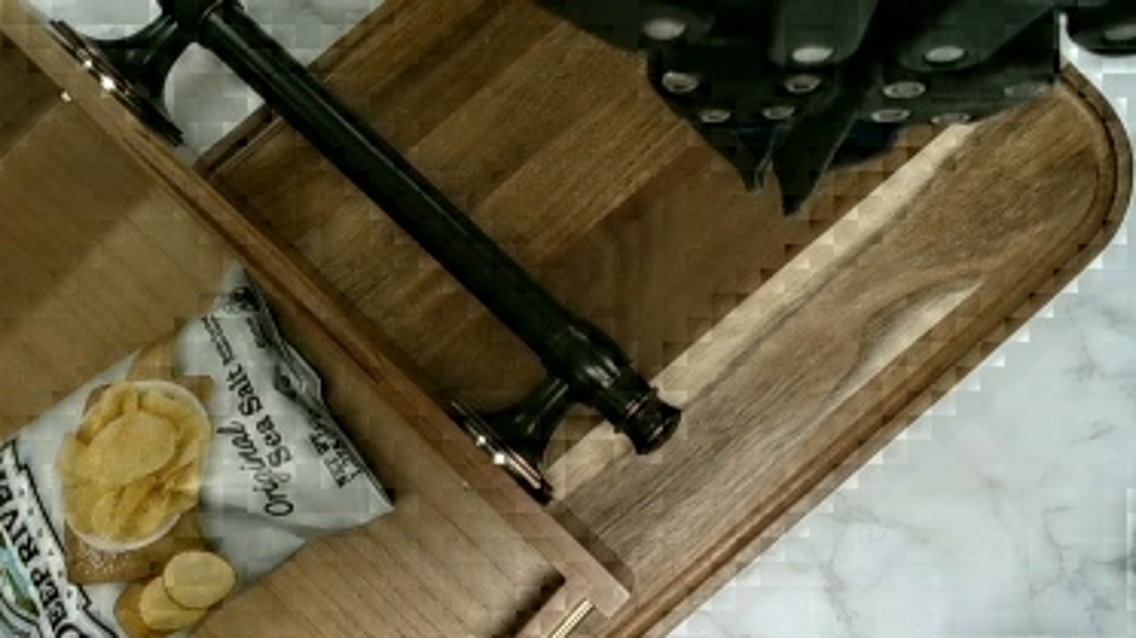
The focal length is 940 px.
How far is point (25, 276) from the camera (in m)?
0.43
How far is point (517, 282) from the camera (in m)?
0.37
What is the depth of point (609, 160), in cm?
44.7
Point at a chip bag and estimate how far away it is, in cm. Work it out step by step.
Location: (126, 505)
Edges: (61, 404), (206, 612)
Span in pixels = √((206 - 61)² + (612 - 404)²) = 254 px
Physical span ≈ 10.4 cm
Depth = focal length × physical span / span in pixels = 940 × 10.4 / 254 = 38.5 cm
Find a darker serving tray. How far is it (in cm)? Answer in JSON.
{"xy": [874, 322], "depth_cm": 43.2}
